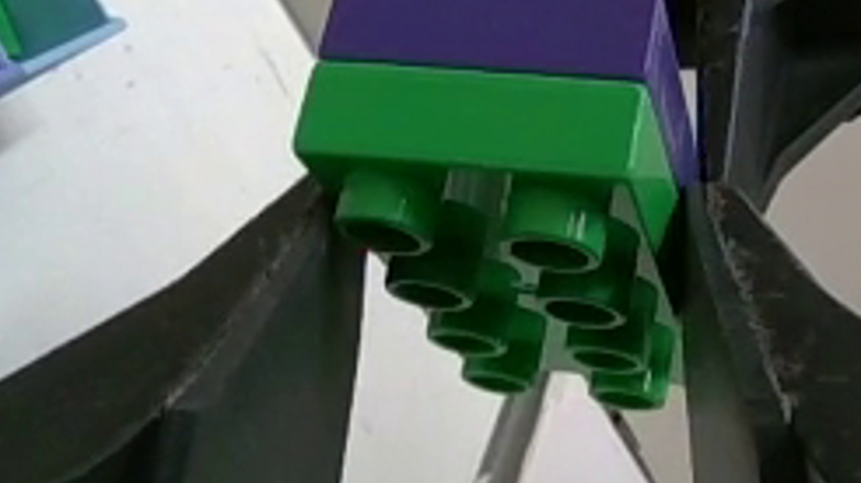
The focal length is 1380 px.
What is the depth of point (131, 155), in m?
0.644
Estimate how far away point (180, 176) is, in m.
0.672
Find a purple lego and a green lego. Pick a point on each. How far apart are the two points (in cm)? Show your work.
Purple lego: pixel (390, 19), depth ≈ 12.8 cm
Green lego: pixel (512, 201), depth ≈ 12.3 cm
Gap across the image ≈ 2.0 cm
Depth gap = 12.8 − 12.3 = 0.5 cm
Straight-line distance = √(gap across the image² + depth gap²) = √(2.0² + 0.5²) = 2.1 cm
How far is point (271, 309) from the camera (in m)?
0.106
